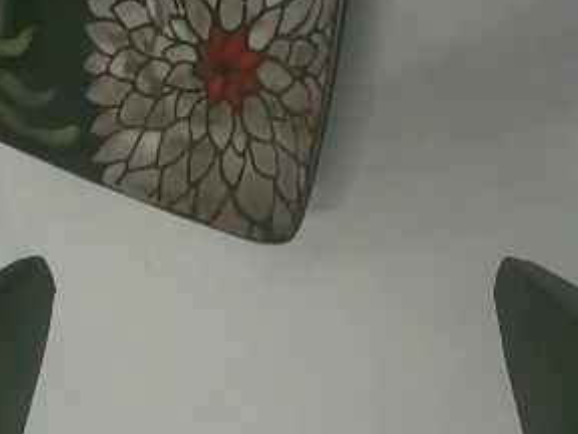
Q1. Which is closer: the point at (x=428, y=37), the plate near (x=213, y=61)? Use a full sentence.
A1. Of the plate near (x=213, y=61) and the point at (x=428, y=37), the one nearer the lens is the point at (x=428, y=37).

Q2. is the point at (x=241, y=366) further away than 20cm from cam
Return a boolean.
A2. True

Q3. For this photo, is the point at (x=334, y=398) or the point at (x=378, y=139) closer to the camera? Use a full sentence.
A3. The nearer to the camera, of the point at (x=334, y=398) and the point at (x=378, y=139), is the point at (x=378, y=139).

